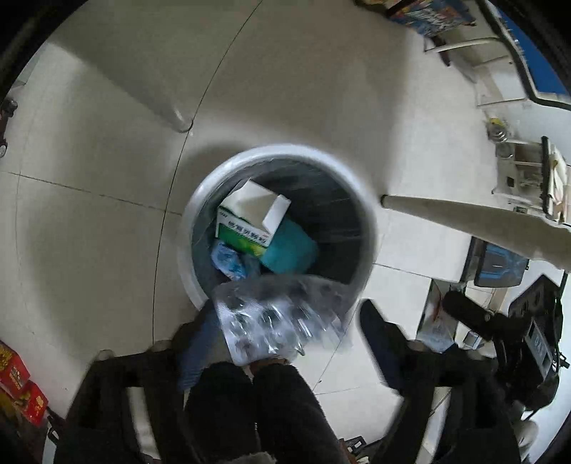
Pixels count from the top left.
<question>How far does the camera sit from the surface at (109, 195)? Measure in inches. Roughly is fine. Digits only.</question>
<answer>16</answer>
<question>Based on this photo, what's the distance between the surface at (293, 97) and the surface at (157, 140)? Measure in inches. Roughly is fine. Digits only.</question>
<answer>14</answer>
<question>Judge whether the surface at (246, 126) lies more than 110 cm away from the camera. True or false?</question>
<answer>false</answer>
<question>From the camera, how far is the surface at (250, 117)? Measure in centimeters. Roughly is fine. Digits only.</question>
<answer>48</answer>
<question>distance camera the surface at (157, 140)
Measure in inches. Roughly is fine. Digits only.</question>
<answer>16</answer>
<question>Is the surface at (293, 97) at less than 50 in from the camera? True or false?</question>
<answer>true</answer>
